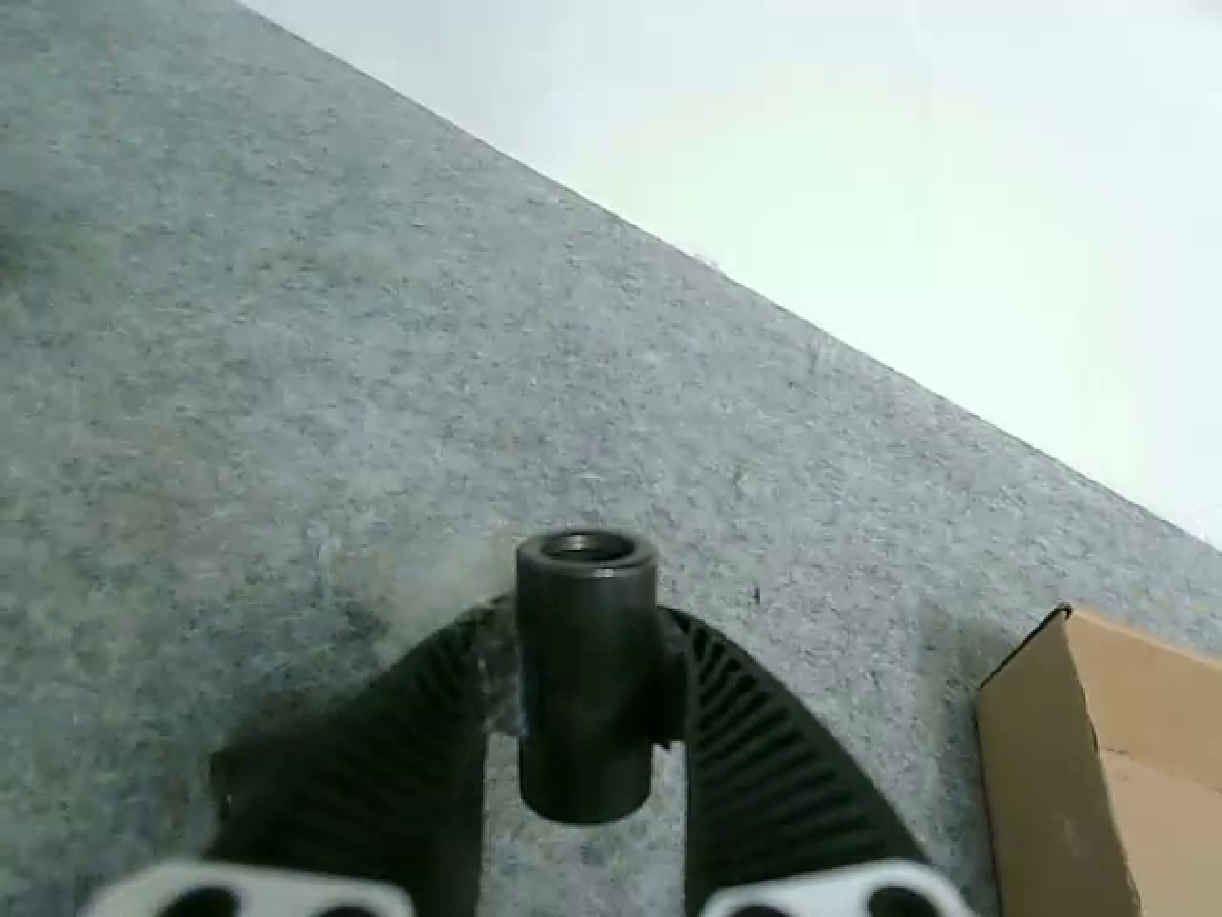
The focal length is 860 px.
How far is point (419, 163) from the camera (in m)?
0.464
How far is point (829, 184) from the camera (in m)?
0.433
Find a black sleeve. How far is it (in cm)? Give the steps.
Location: (585, 669)
Endpoints: (522, 679), (677, 672)
Span in pixels = sqrt((677 - 522)^2 + (679 - 672)^2) = 155 px
True span: about 2.1 cm
Distance from the camera = focal length * true span / span in pixels = 860 * 2.1 / 155 = 11.7 cm
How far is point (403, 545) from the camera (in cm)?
26.1
